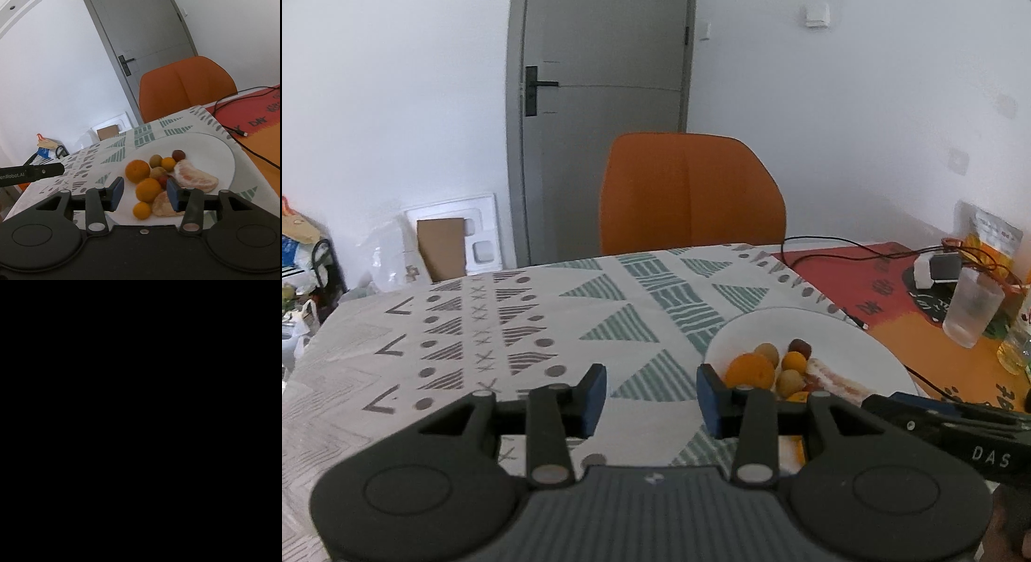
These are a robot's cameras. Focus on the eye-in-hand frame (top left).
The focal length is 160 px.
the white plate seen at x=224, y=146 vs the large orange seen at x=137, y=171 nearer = the white plate
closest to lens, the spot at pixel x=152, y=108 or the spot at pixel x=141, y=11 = the spot at pixel x=152, y=108
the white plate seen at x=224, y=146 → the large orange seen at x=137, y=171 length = 14 centimeters
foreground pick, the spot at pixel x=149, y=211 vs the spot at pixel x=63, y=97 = the spot at pixel x=149, y=211
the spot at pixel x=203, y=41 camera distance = 118 centimeters
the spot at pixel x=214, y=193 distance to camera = 18 centimeters
